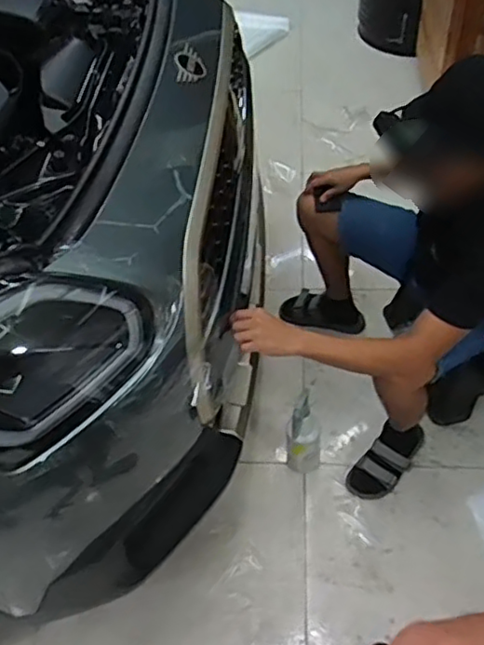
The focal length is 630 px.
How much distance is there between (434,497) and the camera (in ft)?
5.068

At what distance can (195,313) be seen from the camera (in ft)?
3.408

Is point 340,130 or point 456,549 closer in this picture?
point 456,549

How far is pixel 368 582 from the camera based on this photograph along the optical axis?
1442 mm

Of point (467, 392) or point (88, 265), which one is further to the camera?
point (467, 392)

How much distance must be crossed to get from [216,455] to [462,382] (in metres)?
0.628

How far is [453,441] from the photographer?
1.630m

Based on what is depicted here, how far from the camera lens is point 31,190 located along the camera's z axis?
109.5 centimetres

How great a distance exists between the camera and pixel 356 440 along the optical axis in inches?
66.32

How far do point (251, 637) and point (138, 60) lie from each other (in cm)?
124.4

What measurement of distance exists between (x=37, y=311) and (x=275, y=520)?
0.918m

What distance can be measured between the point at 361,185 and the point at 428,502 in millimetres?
771

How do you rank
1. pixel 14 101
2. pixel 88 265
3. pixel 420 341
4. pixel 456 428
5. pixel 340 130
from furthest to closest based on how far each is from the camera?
pixel 340 130 > pixel 456 428 > pixel 14 101 > pixel 420 341 > pixel 88 265

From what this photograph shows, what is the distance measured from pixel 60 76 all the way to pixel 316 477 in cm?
110.2

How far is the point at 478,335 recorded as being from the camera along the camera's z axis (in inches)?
54.73

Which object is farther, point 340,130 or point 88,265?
point 340,130

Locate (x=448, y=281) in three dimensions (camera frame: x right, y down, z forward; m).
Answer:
(0.450, -0.091, 1.387)

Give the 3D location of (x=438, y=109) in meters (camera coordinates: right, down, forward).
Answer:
(0.334, -0.363, 1.056)

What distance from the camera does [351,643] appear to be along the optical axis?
138.5cm

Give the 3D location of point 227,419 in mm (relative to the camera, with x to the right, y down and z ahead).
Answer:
(-32, 207, 1390)

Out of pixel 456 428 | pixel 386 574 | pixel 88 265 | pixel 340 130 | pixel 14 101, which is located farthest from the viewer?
pixel 340 130

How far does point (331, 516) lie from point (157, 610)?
45.1cm

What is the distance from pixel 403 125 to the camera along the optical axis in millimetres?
1006
